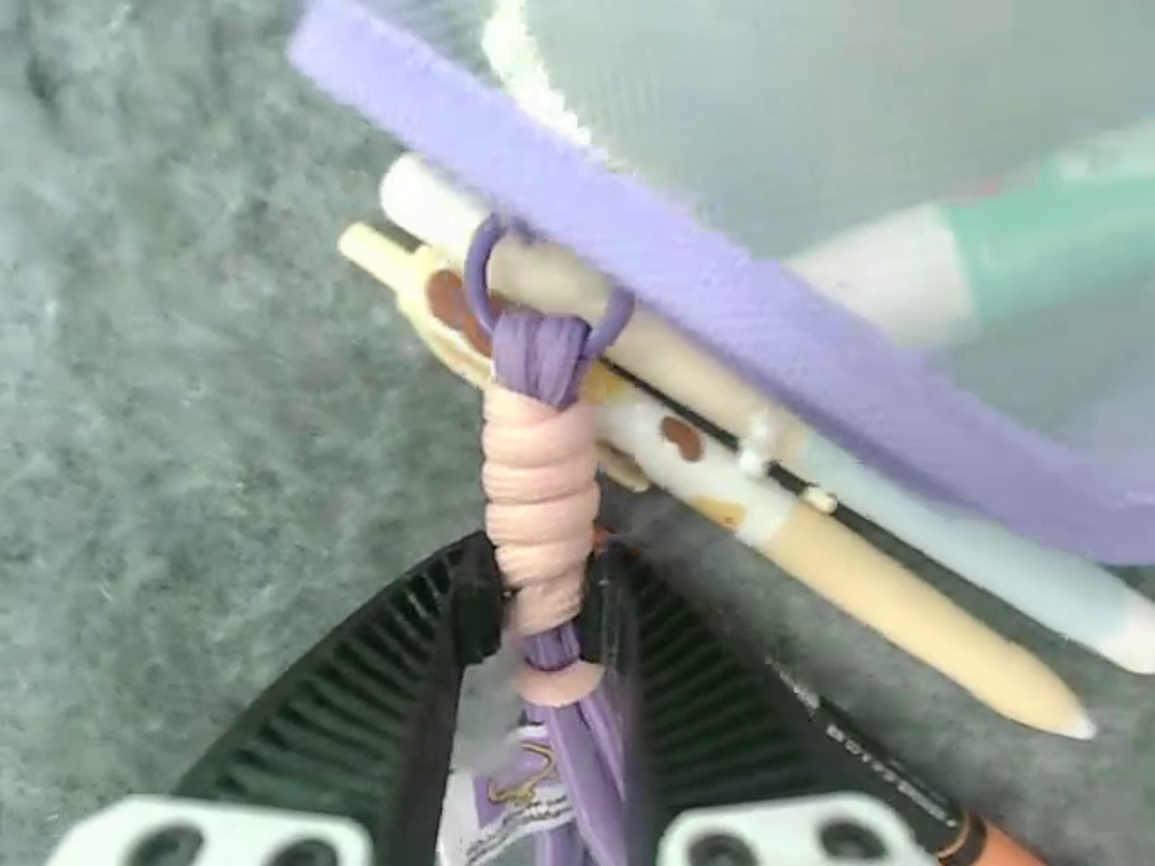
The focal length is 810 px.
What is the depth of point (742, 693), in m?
0.094
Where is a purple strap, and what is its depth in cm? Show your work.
Pixel: (896, 414)
Edges: (696, 342), (749, 256)
Size in pixels = sqrt((749 - 696)^2 + (342 - 256)^2) = 101 px
Real size ≈ 1.1 cm
Depth = focal length * real size / size in pixels = 810 * 1.1 / 101 = 8.8 cm
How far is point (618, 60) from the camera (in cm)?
11.6
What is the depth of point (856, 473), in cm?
12.2
